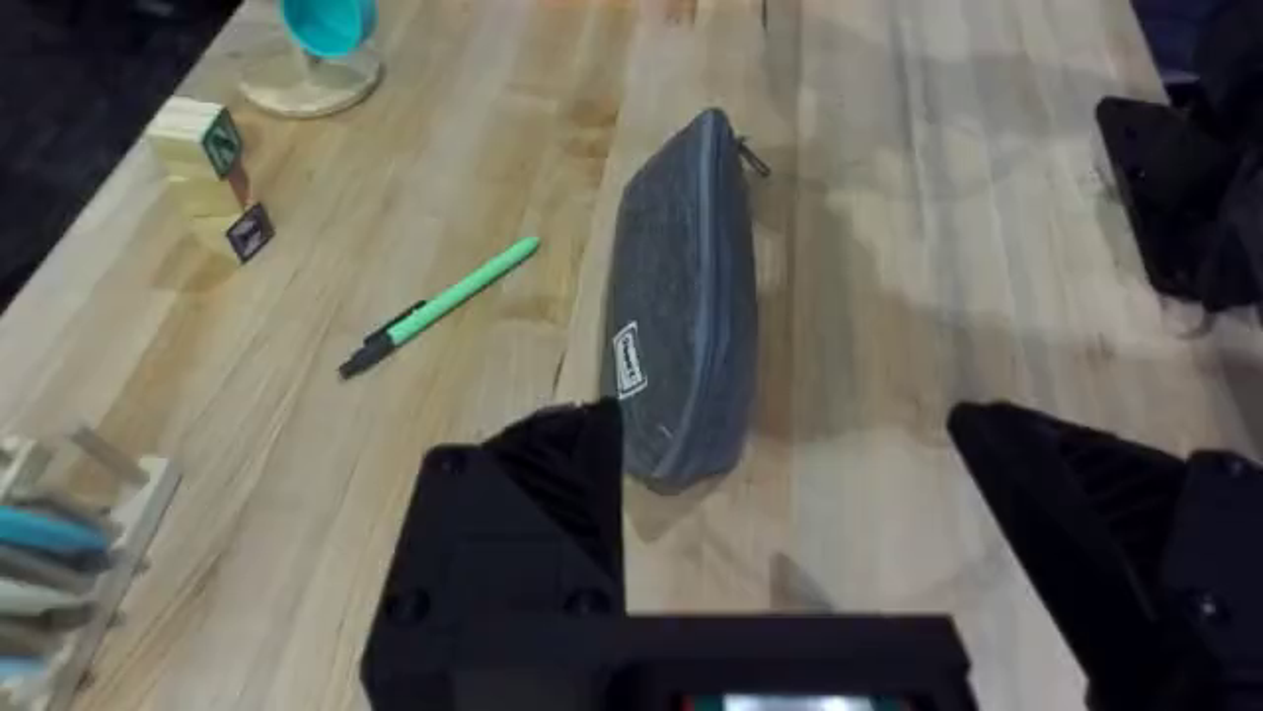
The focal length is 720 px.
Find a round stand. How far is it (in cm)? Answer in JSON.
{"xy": [297, 85], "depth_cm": 51.5}
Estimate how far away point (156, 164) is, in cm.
47.6
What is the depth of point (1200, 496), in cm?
12.6
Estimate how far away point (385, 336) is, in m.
0.41
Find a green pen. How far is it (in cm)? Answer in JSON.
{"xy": [405, 326], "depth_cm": 41.3}
